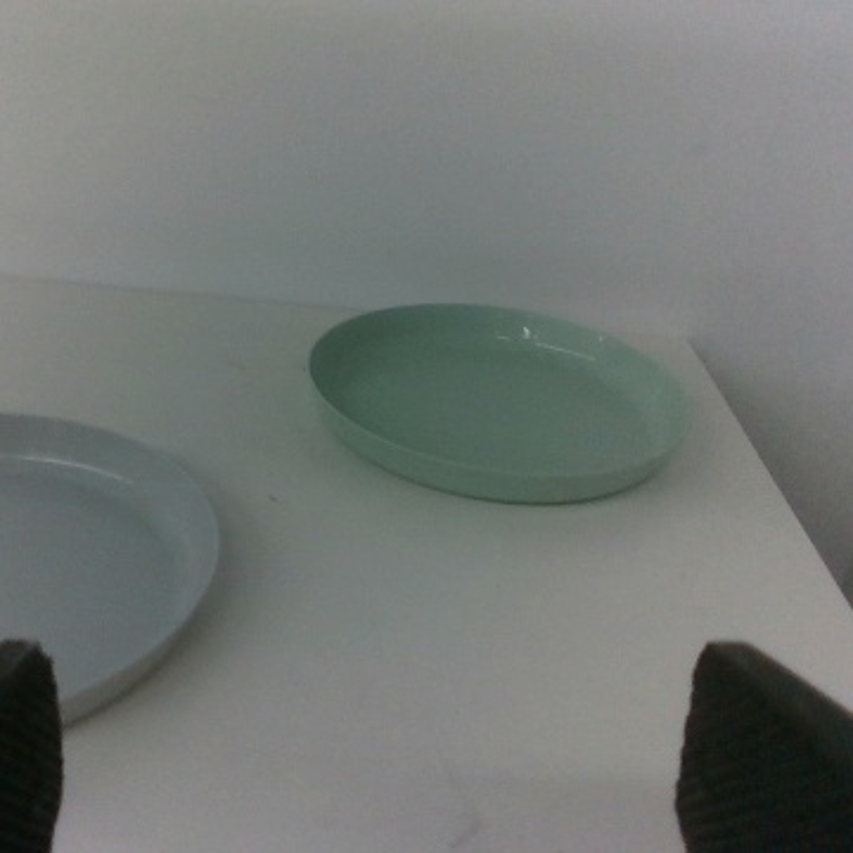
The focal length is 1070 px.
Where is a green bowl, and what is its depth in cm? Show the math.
Location: (494, 401)
Edge pixels: (310, 377), (683, 430)
Size in the image = √((683 − 310)² + (430 − 377)²) = 377 px
Physical size ≈ 18.2 cm
Depth = focal length × physical size / size in the image = 1070 × 18.2 / 377 = 51.7 cm
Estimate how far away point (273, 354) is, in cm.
59.4
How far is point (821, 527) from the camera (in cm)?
71.4
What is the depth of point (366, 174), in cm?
61.8
